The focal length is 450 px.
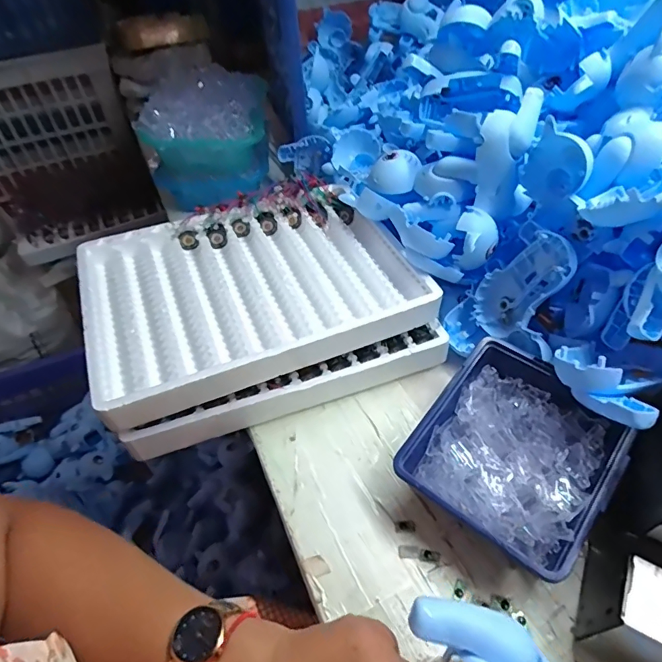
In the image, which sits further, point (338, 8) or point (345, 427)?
point (338, 8)

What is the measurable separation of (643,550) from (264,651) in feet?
0.81

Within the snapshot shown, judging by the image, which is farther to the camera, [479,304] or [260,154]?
[260,154]

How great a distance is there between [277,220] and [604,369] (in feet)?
1.28

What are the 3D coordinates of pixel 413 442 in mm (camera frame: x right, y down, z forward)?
(71, 96, 387)

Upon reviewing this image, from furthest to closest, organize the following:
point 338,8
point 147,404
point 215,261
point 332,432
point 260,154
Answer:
point 338,8, point 260,154, point 215,261, point 332,432, point 147,404

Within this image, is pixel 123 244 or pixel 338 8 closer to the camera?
pixel 123 244

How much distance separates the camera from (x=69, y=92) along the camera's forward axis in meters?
0.96

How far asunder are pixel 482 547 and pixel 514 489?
0.06m

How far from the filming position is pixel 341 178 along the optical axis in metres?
0.60

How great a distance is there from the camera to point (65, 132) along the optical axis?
1.11 m

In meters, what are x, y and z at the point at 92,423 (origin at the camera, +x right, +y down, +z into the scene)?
(-0.484, 0.189, 0.920)

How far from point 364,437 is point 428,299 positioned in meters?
0.15

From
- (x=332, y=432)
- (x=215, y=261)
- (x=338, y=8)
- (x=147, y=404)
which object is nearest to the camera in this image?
(x=147, y=404)

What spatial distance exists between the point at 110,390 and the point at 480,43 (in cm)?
53.4

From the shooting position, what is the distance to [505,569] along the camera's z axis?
0.37 m

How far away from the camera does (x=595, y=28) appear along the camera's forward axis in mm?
472

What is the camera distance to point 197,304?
0.47 metres

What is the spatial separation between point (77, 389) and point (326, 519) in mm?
823

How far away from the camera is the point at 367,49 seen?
900 millimetres

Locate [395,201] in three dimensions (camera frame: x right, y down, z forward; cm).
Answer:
(7.3, -14.7, 51.5)

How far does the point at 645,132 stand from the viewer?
385mm

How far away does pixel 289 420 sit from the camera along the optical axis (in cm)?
47.4
